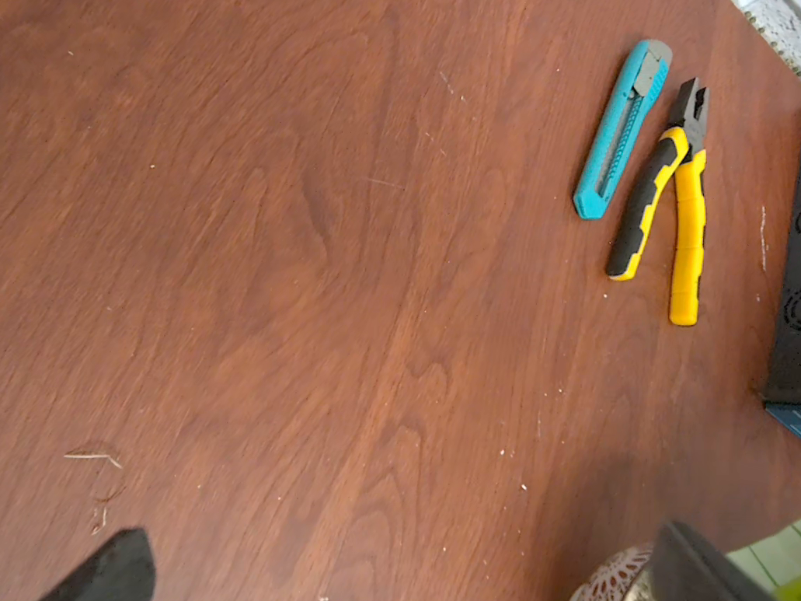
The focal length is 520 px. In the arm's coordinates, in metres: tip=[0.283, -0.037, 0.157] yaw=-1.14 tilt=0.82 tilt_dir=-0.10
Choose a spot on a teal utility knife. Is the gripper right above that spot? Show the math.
Teal utility knife: at (643, 74)
Going straight down, the gripper lands at: (242, 443)
Error right in the picture ≈ 0.257 m
Error up in the picture ≈ 0.217 m
Picture right, in the arm's axes = (cos(yaw), sin(yaw)) = (cos(-1.14), sin(-1.14)) = (0.418, -0.909)
Picture up, in the arm's axes = (-sin(yaw), cos(yaw)) = (0.909, 0.418)
Move = error right × picture right + error up × picture up = 0.257 × (0.418, -0.909) + 0.217 × (0.909, 0.418) = (0.305, -0.143) m
Goal = tip + move = (0.283, -0.037) + (0.305, -0.143) = (0.588, -0.180) m
Length of the move = √(0.305² + (-0.143)²) = 0.337 m
Lined up (within 0.02 m)? 0.337 ≥ 0.02, so no
